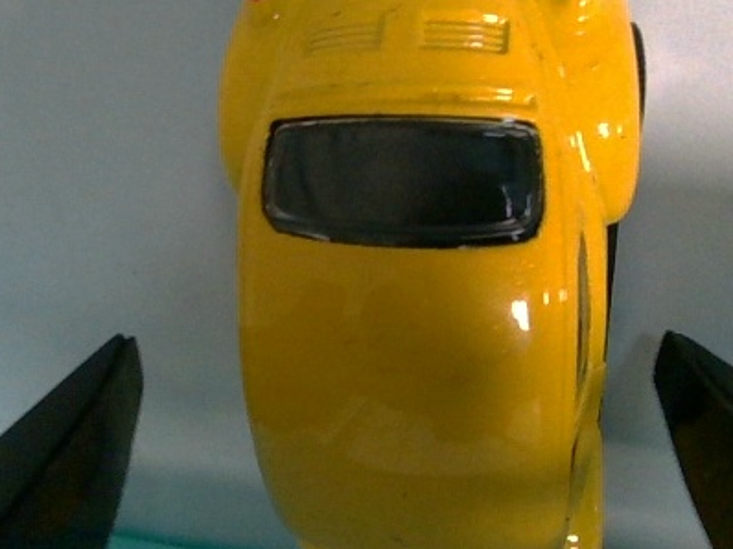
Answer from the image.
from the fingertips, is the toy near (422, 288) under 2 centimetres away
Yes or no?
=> no
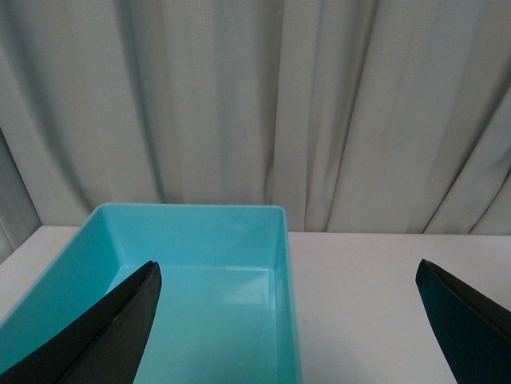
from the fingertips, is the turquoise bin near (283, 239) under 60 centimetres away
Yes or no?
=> yes
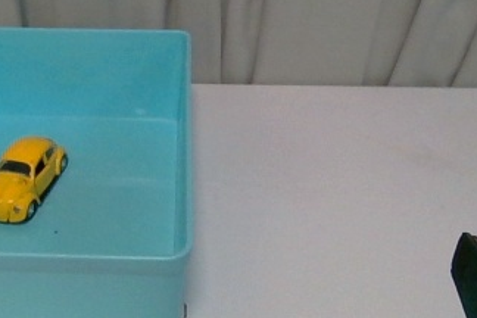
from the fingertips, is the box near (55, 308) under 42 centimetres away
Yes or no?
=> yes
